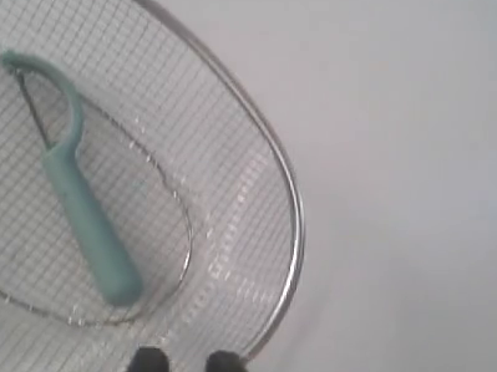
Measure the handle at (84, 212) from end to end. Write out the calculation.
Physical size ≈ 9.6 cm
Endpoints: (52, 148), (130, 304)
Size in pixels = √((130 − 52)² + (304 − 148)²) = 174 px
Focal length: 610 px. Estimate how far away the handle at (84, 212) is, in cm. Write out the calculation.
Depth = focal length × physical size / size in pixels = 610 × 9.6 / 174 = 33.7 cm
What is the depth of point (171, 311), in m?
0.358
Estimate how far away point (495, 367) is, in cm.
40.8
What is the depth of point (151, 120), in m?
0.371
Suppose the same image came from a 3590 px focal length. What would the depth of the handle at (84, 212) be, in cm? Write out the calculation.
Depth = focal length × physical size / size in pixels = 3590 × 9.6 / 174 = 198.1 cm
